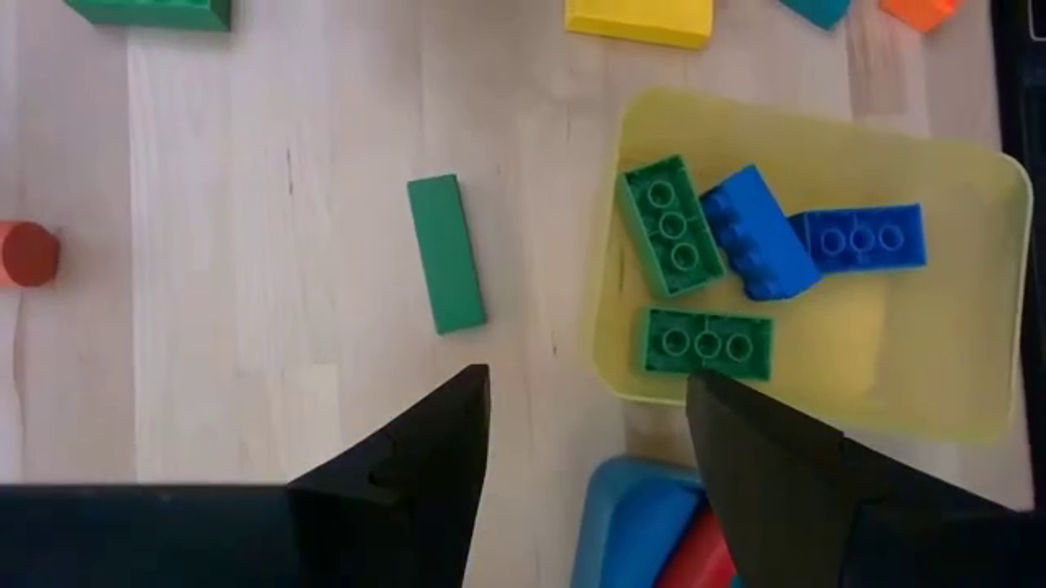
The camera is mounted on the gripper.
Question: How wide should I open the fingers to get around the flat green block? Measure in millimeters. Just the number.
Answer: 25

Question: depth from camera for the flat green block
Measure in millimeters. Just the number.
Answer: 252

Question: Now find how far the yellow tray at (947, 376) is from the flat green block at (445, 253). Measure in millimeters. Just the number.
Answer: 253

